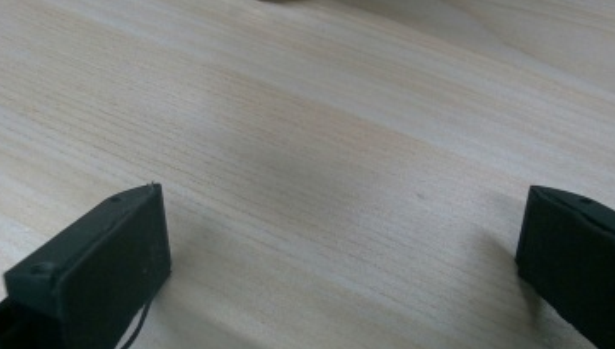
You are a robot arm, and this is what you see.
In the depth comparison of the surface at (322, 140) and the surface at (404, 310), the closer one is the surface at (404, 310).
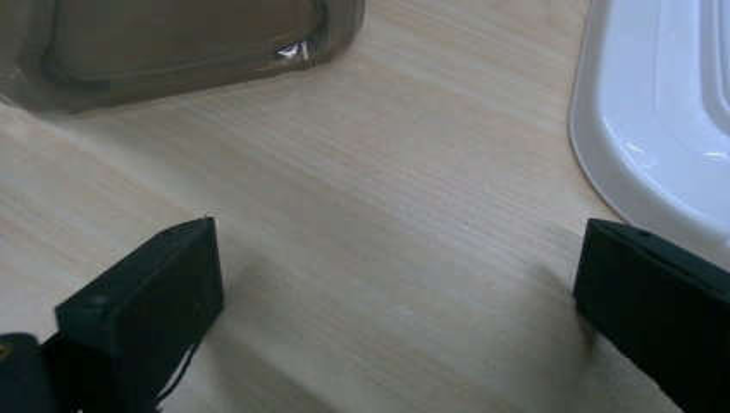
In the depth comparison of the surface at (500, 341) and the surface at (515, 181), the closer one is the surface at (500, 341).
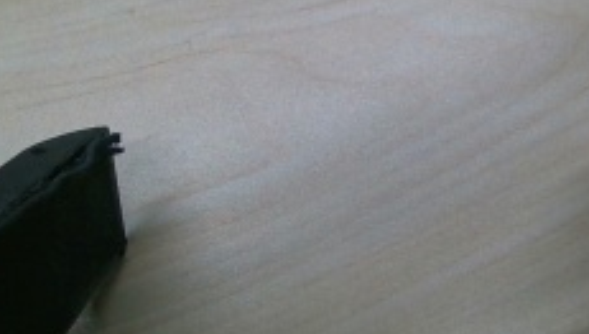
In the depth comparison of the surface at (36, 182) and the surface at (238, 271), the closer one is the surface at (36, 182).
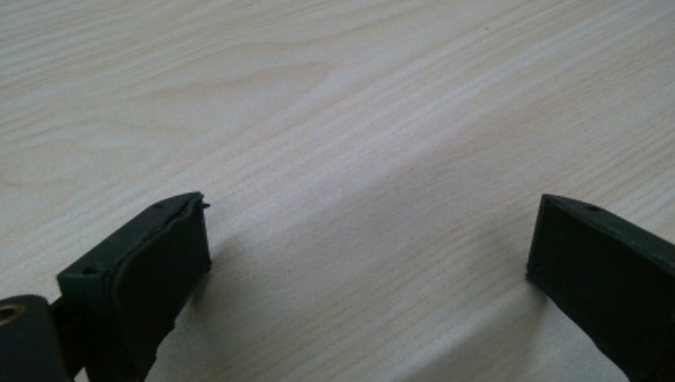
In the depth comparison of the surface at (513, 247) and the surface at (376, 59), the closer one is the surface at (513, 247).
